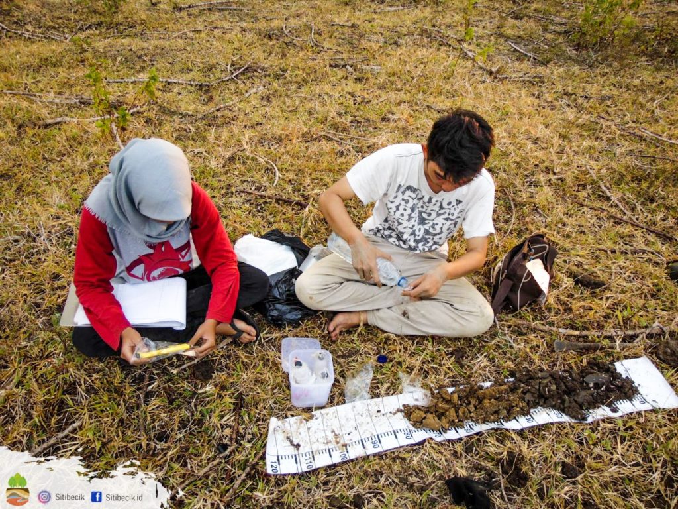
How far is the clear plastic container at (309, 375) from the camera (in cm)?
215.2
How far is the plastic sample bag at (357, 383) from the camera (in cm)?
229.5
